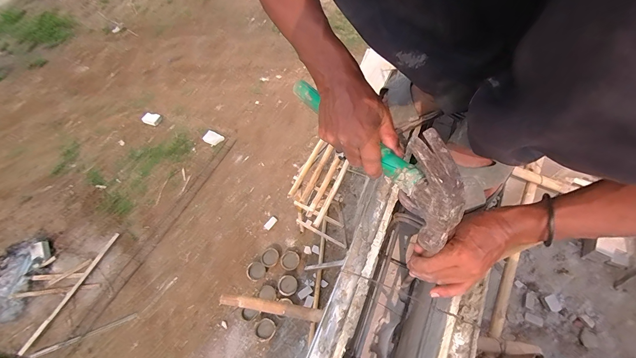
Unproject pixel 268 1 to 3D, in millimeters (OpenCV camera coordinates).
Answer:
(-59, -211, 360)

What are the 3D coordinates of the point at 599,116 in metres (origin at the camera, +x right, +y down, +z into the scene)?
(0.124, -0.028, 0.134)

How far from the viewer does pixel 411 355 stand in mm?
468

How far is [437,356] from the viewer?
35.9 cm

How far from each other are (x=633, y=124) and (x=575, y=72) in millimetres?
34

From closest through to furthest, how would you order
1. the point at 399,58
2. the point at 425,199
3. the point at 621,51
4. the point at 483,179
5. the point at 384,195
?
the point at 621,51 < the point at 425,199 < the point at 399,58 < the point at 483,179 < the point at 384,195

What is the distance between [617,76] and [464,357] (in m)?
0.364

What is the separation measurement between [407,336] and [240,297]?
1606 mm

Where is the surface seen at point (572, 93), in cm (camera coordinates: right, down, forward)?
(12.1, -4.1, 14.4)

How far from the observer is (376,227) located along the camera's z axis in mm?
457

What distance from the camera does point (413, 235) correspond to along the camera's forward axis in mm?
613

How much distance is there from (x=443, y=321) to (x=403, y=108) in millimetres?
313

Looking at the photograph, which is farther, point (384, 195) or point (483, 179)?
point (384, 195)

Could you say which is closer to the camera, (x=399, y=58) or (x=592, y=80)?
(x=592, y=80)

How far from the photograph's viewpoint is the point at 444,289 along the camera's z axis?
1.248ft

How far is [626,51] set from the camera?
11.2 cm

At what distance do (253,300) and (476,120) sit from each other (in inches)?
72.90

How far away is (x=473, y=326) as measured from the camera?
0.380 metres

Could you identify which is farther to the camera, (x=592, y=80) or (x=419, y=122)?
(x=419, y=122)

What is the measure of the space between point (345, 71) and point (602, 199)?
0.293 meters

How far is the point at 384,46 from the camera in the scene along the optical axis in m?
0.341

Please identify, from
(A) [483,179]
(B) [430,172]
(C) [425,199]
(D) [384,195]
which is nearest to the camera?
(B) [430,172]

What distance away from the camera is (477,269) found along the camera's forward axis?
352 millimetres
